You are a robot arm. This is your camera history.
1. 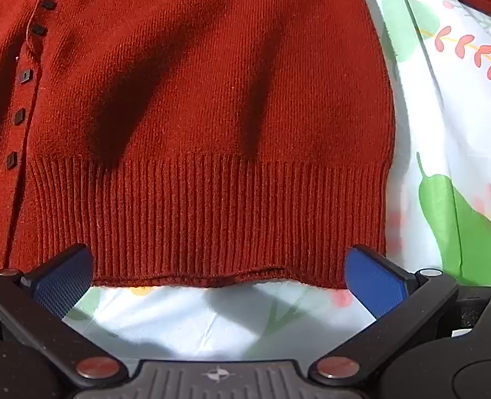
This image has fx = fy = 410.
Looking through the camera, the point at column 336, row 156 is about 219 millimetres away.
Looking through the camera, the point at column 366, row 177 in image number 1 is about 211 millimetres away.
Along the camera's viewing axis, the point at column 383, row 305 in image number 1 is 111 millimetres out.
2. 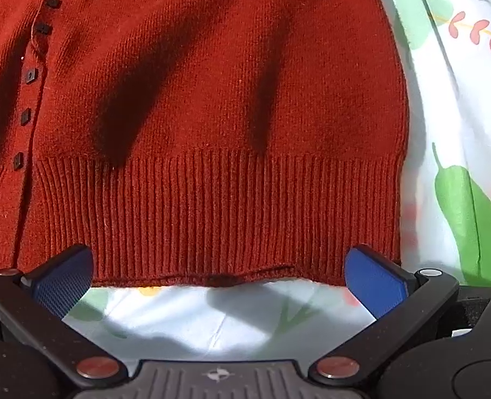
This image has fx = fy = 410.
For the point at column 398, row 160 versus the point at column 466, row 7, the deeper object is the point at column 466, row 7.
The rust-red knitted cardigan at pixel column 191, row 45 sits 230 millimetres from the camera.
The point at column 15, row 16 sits 240 millimetres from the camera.
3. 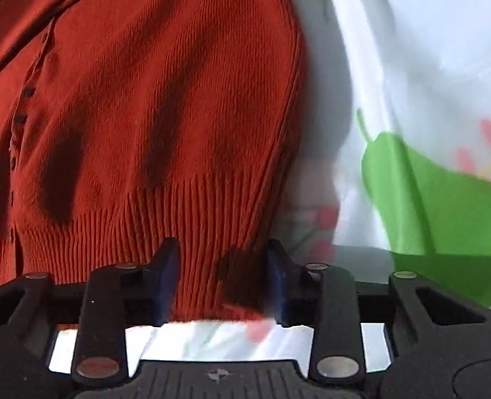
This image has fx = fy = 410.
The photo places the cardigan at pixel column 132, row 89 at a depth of 230 millimetres.
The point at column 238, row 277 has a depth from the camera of 138 millimetres.
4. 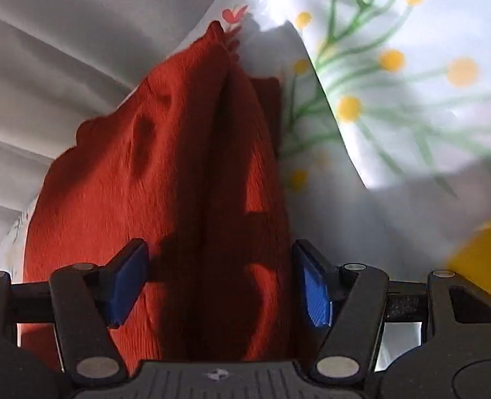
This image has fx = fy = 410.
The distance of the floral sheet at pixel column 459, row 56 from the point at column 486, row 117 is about 28 millimetres.
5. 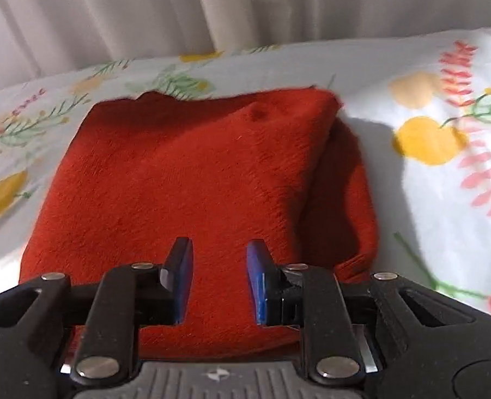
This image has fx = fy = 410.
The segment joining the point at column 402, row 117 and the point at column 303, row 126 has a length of 114 millimetres.
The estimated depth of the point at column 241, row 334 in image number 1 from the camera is 188 millimetres.
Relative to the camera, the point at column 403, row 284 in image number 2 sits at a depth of 99 millimetres.
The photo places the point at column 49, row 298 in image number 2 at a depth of 97 millimetres.
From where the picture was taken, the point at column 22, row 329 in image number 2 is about 66 millimetres away.
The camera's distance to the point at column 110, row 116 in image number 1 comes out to 213 millimetres.
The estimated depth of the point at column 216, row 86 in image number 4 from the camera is 170 millimetres.
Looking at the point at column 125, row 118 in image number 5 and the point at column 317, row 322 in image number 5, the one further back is the point at column 125, row 118 in image number 5.
